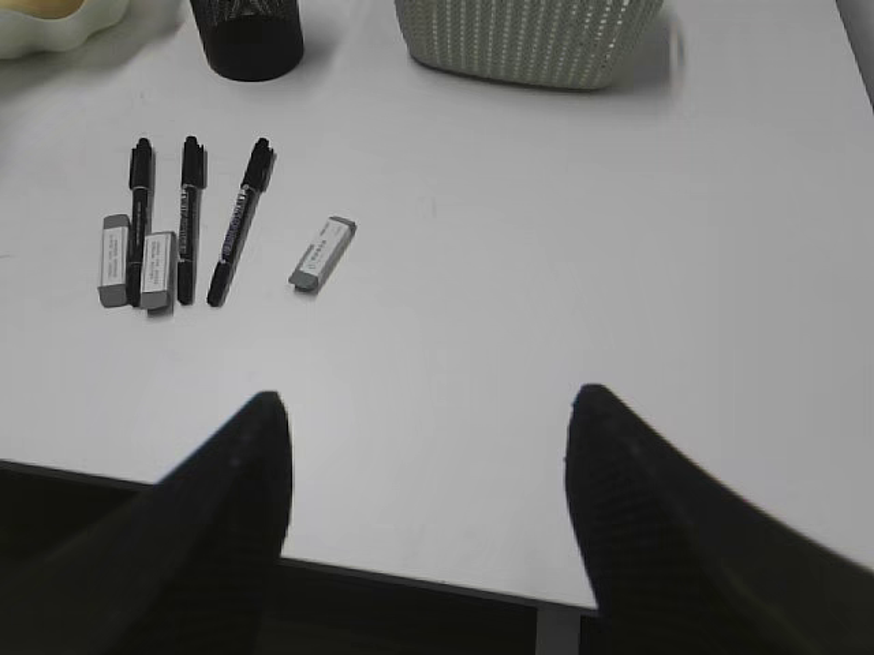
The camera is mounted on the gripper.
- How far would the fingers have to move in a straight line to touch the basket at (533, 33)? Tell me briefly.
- 41 centimeters away.
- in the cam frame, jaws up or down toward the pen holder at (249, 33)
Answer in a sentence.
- Nudge it up.
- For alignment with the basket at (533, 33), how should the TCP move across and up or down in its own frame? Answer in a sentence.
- It's 8 centimeters right and 5 centimeters up.
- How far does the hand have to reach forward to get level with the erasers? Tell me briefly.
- 28 centimeters ahead.
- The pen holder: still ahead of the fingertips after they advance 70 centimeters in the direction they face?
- Nope
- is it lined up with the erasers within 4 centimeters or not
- Nope
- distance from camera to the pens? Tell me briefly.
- About 42 centimeters from the camera.
